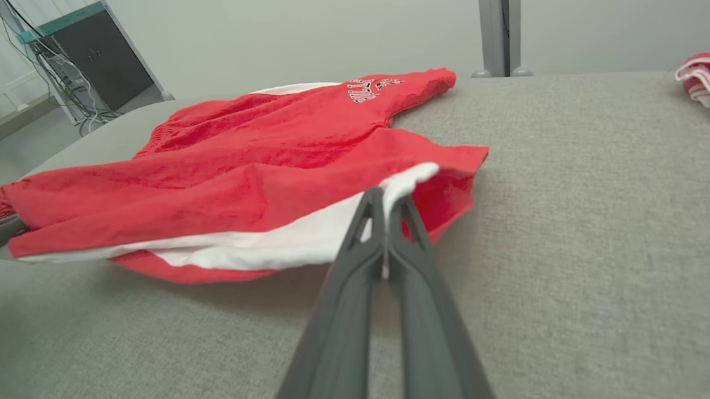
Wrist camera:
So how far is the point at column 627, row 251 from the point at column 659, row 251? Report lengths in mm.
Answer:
Looks like 14 mm.
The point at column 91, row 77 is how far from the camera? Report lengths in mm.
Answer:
About 1806 mm.
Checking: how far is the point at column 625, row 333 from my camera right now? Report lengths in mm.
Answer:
Its depth is about 127 mm.
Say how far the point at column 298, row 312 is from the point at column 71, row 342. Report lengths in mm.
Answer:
It's about 153 mm.
